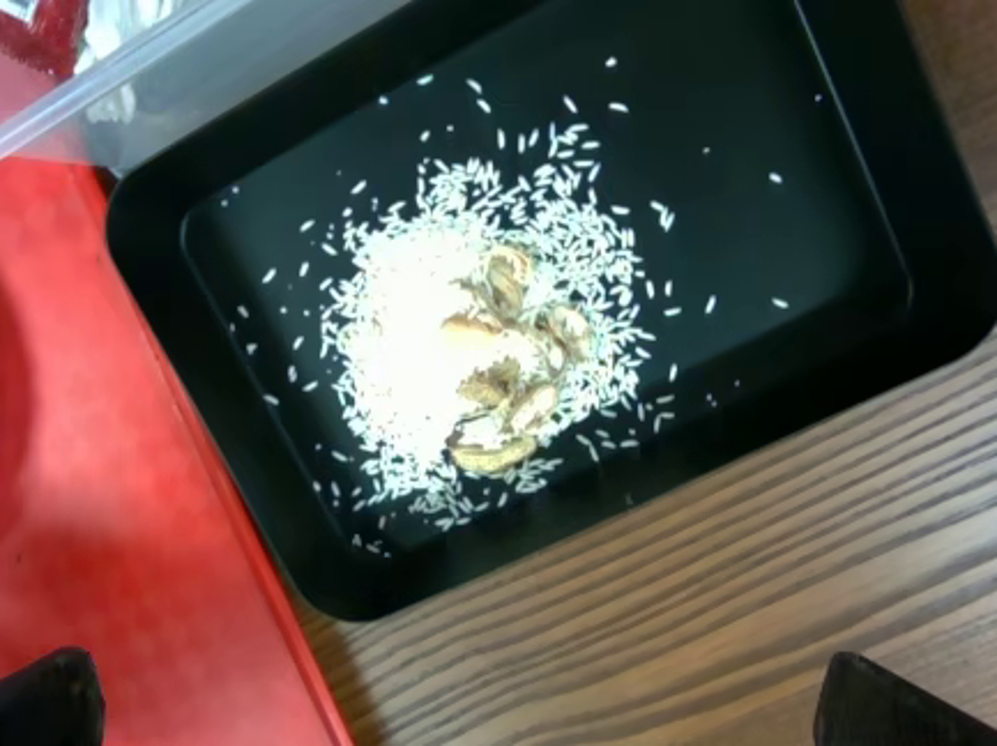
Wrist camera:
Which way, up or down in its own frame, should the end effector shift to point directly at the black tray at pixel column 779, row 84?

Up

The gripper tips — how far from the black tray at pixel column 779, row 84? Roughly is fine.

About 0.26 meters

